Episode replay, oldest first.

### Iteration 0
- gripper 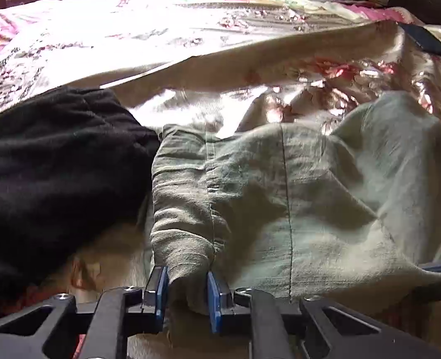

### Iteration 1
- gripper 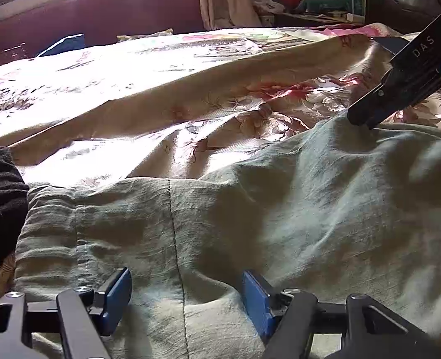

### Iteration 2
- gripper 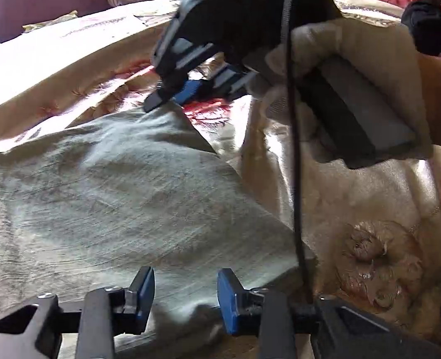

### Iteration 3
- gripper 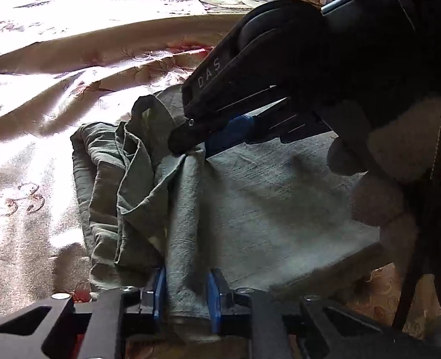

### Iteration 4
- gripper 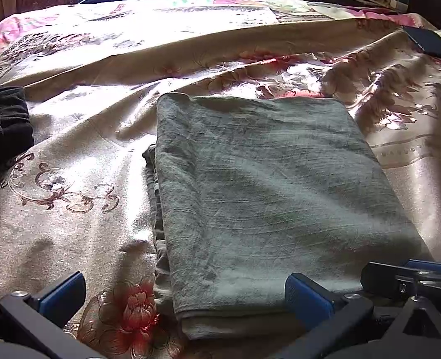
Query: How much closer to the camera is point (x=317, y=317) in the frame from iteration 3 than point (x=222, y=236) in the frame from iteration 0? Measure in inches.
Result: 4 in
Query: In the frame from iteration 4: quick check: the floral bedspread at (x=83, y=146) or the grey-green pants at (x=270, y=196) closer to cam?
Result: the grey-green pants
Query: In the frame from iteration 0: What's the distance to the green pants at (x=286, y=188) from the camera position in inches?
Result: 8 in
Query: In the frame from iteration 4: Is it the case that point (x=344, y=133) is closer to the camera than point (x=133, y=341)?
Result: no
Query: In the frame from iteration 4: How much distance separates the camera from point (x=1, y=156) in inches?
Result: 10 in
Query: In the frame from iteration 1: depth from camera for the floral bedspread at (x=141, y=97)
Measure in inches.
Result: 15 in
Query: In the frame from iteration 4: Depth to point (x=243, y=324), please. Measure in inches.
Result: 6 in
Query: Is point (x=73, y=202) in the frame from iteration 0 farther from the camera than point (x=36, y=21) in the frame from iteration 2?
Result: no
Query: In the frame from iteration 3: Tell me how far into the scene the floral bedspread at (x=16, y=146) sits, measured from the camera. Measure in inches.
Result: 9 in
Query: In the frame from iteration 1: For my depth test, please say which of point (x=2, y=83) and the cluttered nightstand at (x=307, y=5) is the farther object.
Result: the cluttered nightstand at (x=307, y=5)
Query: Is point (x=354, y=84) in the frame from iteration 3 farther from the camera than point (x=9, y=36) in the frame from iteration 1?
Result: no
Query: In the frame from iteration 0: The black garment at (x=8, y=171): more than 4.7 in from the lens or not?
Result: yes
